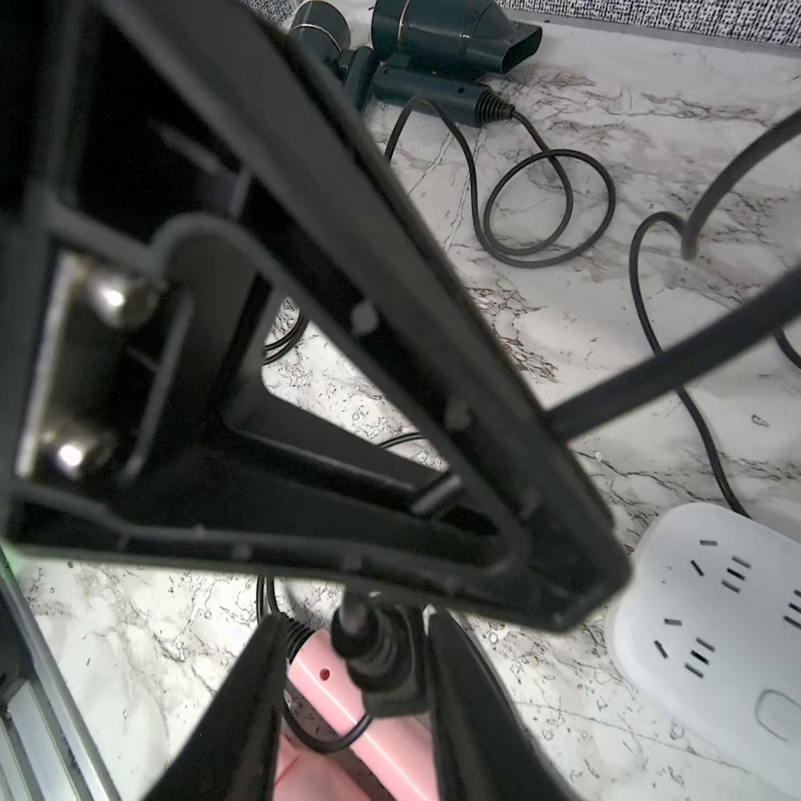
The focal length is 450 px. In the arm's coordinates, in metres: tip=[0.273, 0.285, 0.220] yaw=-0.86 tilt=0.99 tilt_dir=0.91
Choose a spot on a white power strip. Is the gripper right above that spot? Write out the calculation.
White power strip: at (749, 632)
Where the gripper would land: (359, 644)
Offset right in the image: about 0.140 m
Offset up in the image: about 0.006 m
Image right, in the arm's axes = (cos(yaw), sin(yaw)) = (cos(-0.86), sin(-0.86)) = (0.652, -0.758)
Image up, in the arm's axes = (-sin(yaw), cos(yaw)) = (0.758, 0.652)
Move = offset right * image right + offset up * image up = 0.140 * (0.652, -0.758) + 0.006 * (0.758, 0.652) = (0.096, -0.102) m
New position = tip + move = (0.273, 0.285) + (0.096, -0.102) = (0.369, 0.183) m
Length of the move = sqrt(0.096^2 + (-0.102)^2) = 0.140 m
Lined up (within 0.02 m)? 0.140 >= 0.02, so no
